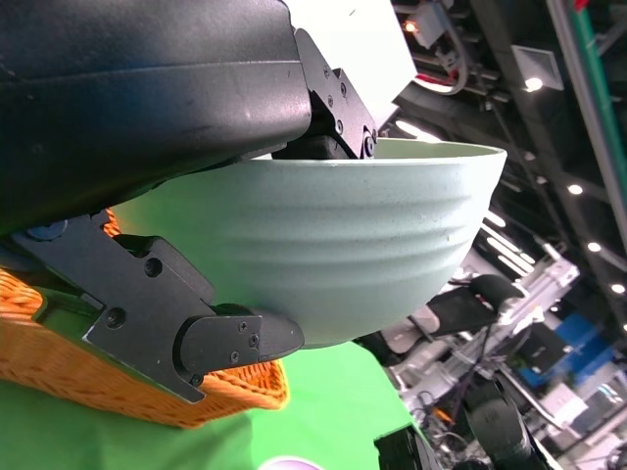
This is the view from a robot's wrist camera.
the point at [543, 127] depth beyond the point at [582, 64]:
1.00 m
the point at [594, 48] vs the point at [459, 82] nearer camera:
the point at [594, 48]
less depth (the point at [258, 226] vs the point at [470, 373]):
the point at [258, 226]
the point at [358, 440] range from camera:
0.53 m
